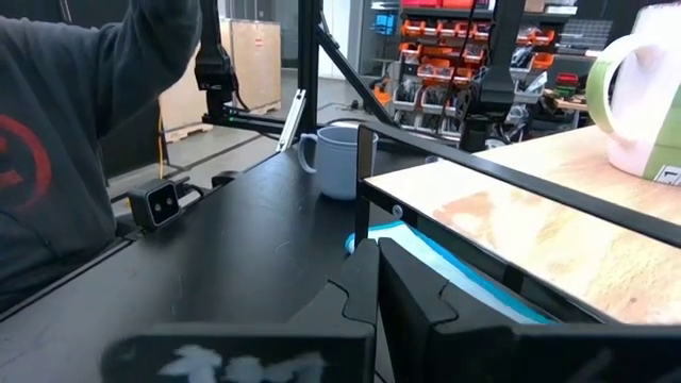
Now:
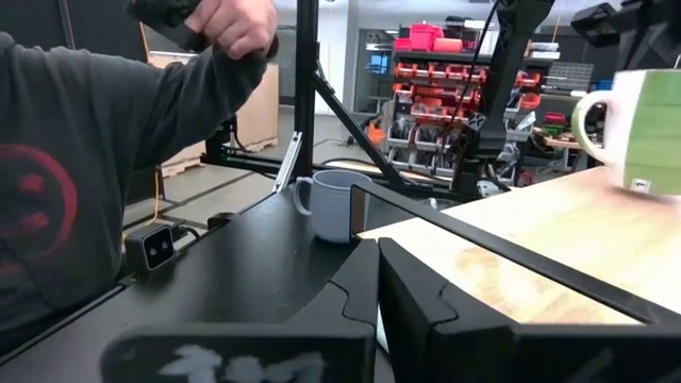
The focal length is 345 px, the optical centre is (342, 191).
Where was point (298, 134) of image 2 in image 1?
[301, 92]
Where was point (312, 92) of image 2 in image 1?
[315, 46]
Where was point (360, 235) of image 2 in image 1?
[367, 180]
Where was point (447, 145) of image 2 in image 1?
[454, 107]
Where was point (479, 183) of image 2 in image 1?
[487, 142]
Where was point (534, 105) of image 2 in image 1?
[547, 65]
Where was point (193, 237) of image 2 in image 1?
[197, 195]
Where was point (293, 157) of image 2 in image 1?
[296, 117]
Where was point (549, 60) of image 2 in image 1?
[565, 15]
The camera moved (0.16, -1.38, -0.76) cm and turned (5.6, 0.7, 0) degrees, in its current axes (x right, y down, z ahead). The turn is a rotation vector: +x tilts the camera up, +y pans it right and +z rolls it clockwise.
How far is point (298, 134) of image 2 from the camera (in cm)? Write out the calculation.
In image 1: (301, 92)
Lens distortion: small
Corrected for the turn = (301, 92) rotated by (-5.6, -0.7, 0) degrees = (298, 127)
Disparity in y = 127 − 134 = -7 px, too small to triangulate
Estimated depth ≈ 75.3 cm
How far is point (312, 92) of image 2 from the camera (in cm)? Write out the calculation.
In image 1: (315, 46)
Lens distortion: small
Corrected for the turn = (315, 46) rotated by (-5.6, -0.7, 0) degrees = (312, 84)
Disparity in y = 84 − 92 = -8 px, too small to triangulate
Estimated depth ≈ 73.6 cm
